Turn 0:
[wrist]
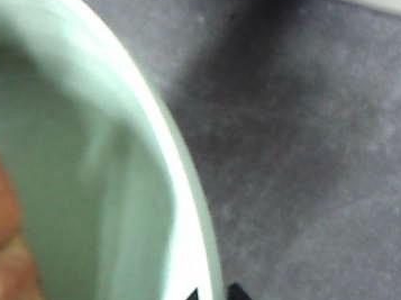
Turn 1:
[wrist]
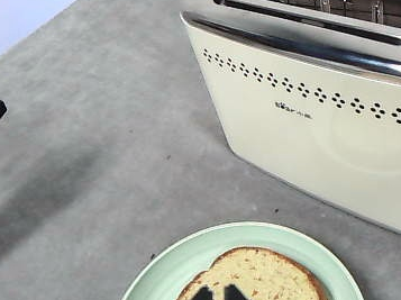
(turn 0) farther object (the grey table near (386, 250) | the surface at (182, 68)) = The surface at (182, 68)
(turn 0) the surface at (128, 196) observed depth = 17.7 cm
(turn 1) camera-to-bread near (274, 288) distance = 38.0 cm
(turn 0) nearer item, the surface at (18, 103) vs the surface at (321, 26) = The surface at (18, 103)
